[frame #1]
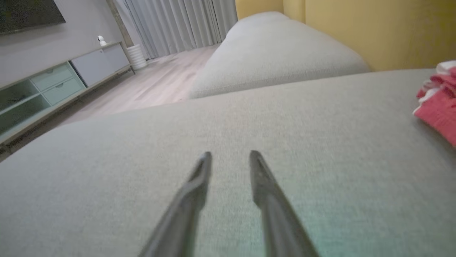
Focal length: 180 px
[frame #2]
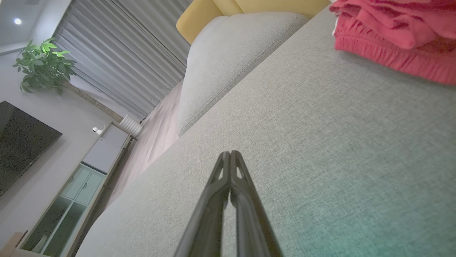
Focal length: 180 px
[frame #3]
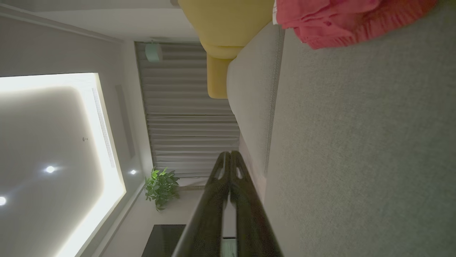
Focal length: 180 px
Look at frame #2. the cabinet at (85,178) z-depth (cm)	199
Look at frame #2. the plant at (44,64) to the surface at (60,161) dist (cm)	142
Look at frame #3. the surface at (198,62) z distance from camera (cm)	342
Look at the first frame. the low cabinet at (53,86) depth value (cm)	167
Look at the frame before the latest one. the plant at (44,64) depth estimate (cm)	231
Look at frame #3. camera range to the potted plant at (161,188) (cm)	336
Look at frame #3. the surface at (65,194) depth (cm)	211
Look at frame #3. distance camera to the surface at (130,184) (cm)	371
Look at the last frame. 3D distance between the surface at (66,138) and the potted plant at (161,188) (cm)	170
